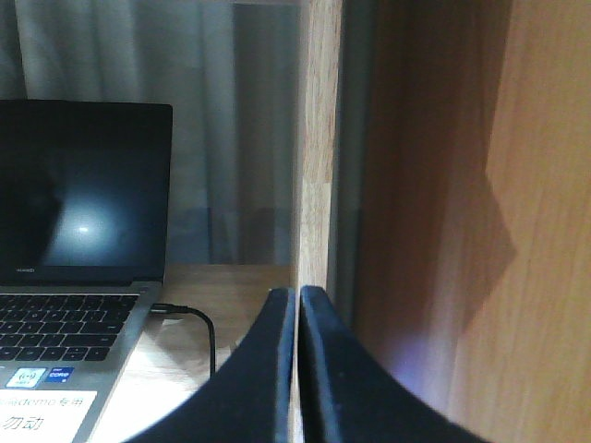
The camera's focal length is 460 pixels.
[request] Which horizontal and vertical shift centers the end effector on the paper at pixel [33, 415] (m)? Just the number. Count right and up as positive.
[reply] (-0.182, -0.183)
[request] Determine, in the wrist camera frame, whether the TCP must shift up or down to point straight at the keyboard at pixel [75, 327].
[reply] down
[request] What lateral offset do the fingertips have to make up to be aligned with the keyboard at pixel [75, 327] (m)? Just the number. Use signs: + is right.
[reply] -0.202
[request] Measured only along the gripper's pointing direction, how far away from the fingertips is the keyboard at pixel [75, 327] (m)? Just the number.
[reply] 0.264
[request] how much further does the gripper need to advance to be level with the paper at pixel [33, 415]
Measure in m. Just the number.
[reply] 0.150
